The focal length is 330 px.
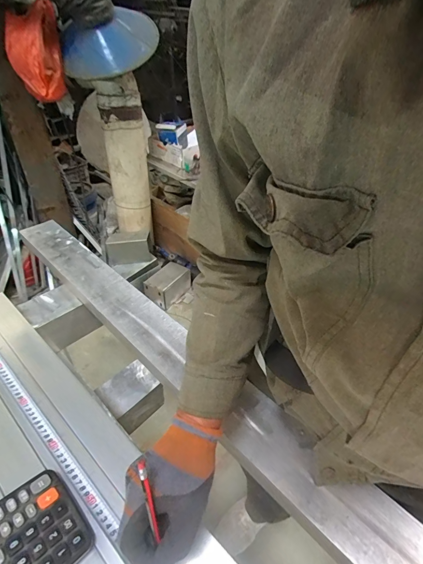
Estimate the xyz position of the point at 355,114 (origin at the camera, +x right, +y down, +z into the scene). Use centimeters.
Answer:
(6.8, -7.9, 15.4)

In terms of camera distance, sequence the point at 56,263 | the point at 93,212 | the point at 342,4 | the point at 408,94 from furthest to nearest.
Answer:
the point at 93,212, the point at 56,263, the point at 342,4, the point at 408,94

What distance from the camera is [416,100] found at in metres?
0.13

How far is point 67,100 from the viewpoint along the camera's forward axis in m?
1.51

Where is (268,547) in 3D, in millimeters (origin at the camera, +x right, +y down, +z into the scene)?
(177, 824, 1001)

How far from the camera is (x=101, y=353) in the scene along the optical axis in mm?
1539

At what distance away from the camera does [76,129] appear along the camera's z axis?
8.252 feet

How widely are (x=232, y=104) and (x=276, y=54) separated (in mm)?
35

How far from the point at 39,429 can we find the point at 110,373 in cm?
106.1

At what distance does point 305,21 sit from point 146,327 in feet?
1.88

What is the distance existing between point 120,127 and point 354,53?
5.201 feet

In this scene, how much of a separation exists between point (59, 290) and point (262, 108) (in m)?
0.73

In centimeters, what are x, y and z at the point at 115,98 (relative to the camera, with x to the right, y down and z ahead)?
(-42.9, -81.6, 146.2)

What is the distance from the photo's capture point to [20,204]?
174.3 centimetres

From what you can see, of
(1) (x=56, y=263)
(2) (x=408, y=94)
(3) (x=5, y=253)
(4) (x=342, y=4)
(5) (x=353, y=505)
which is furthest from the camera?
(3) (x=5, y=253)

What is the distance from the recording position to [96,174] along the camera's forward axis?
2.67m

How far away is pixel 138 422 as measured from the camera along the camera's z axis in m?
0.78

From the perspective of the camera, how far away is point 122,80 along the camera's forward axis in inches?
56.03

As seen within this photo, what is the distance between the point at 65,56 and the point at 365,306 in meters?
1.61

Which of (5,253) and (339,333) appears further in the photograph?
(5,253)

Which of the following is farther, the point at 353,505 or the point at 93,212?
the point at 93,212

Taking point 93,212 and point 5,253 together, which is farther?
point 93,212

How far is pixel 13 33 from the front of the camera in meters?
1.21
